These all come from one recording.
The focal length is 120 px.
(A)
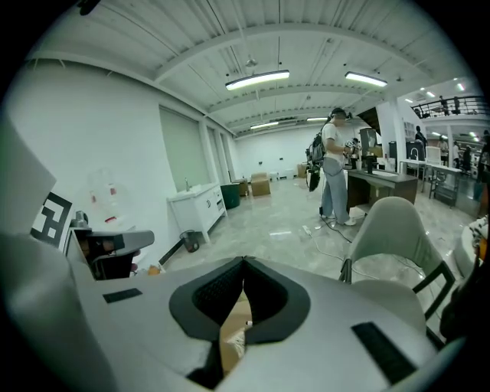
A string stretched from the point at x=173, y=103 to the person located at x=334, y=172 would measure 9.9 ft.
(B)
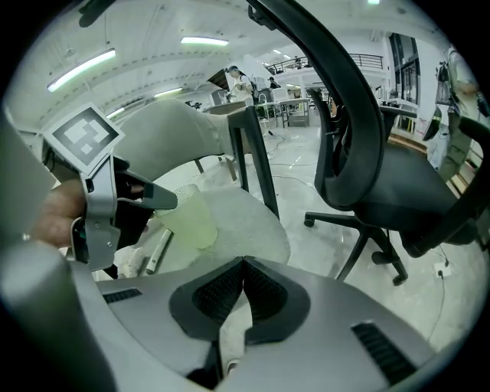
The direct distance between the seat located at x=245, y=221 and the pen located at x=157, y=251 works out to 0.6 ft.
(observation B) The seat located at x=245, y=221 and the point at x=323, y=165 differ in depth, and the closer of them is the seat located at x=245, y=221.
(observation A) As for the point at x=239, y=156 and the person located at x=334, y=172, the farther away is the point at x=239, y=156.
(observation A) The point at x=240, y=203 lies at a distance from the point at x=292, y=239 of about 6.7 ft.
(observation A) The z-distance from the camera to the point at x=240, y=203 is 10.7 ft.
